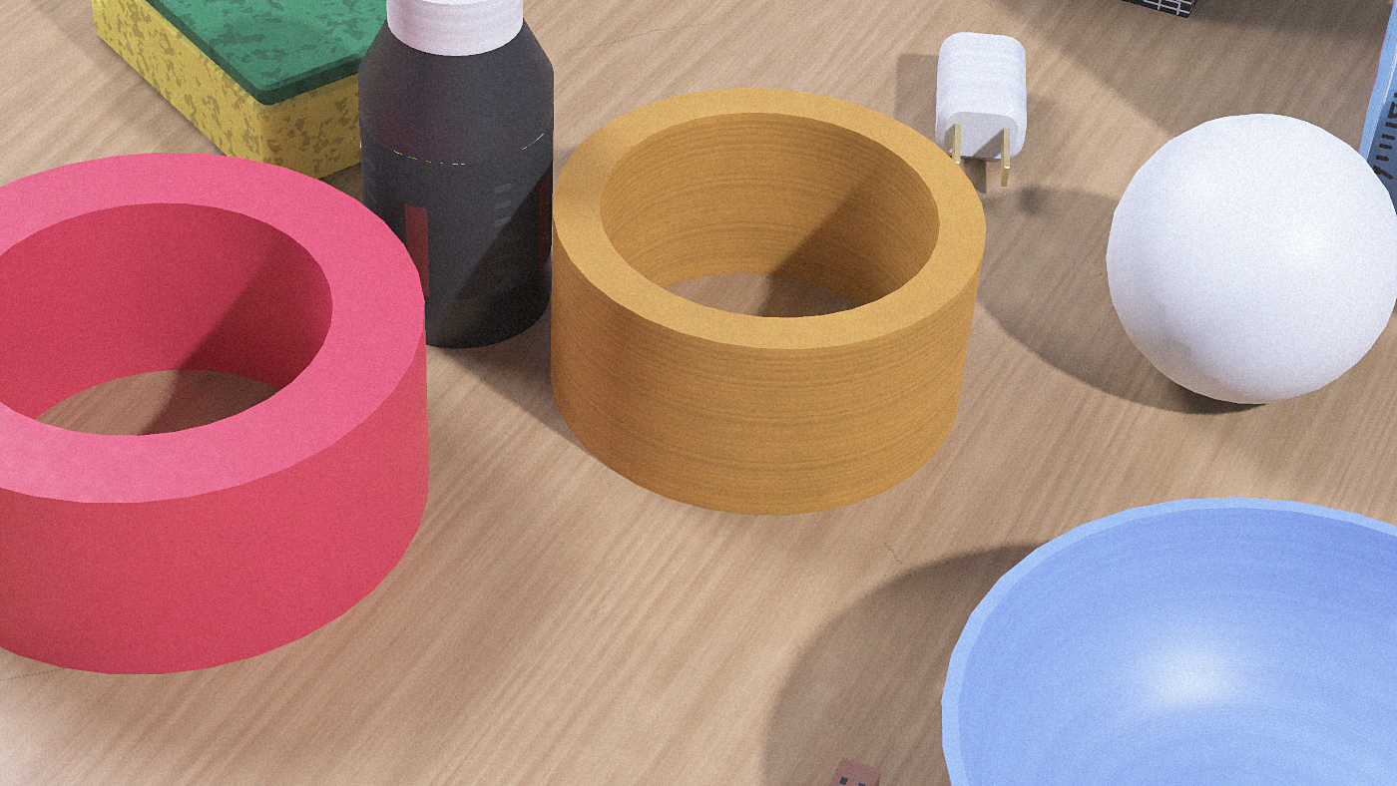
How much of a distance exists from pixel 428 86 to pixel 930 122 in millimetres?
174

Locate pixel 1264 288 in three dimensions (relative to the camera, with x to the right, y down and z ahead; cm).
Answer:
(12.3, -2.3, 52.5)

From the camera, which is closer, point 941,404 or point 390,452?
point 390,452

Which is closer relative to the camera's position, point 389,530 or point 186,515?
point 186,515

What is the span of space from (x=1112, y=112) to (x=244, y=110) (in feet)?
0.767

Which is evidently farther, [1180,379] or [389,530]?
[1180,379]

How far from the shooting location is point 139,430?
1.778 feet

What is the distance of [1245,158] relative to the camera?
531 mm

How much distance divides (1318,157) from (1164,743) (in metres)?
0.139

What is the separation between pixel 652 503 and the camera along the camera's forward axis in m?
0.533

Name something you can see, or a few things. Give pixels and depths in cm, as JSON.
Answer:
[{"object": "ball", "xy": [1253, 258], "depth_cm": 52.4}, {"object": "charger", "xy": [981, 98], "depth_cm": 62.7}]

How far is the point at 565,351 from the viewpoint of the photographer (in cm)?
53.9

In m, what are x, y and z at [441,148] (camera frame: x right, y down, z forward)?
(-0.057, -0.054, 0.531)

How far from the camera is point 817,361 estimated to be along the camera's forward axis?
504 millimetres

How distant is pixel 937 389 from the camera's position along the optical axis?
0.533 m

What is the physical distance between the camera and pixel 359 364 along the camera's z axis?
490mm

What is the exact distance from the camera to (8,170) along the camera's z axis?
0.613 metres

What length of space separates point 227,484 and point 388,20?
123mm
